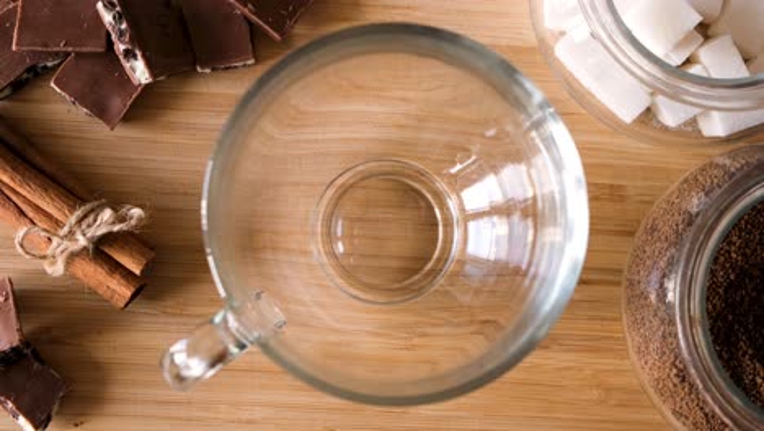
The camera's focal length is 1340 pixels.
The tied twine bow located at column 80, row 234, length end to end in inches? Format: JSON
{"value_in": 1.5}
So how long's the sugar cube located at column 603, row 75 in inches? Format: JSON
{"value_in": 1.3}
How wide is the broken chocolate chunk located at column 97, row 85, so I know how far to open the claw in inches? Format: JSON
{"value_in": 0.9}
How wide does the glass pot rim located at column 550, row 147 measure in inches? Format: JSON
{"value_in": 4.2}
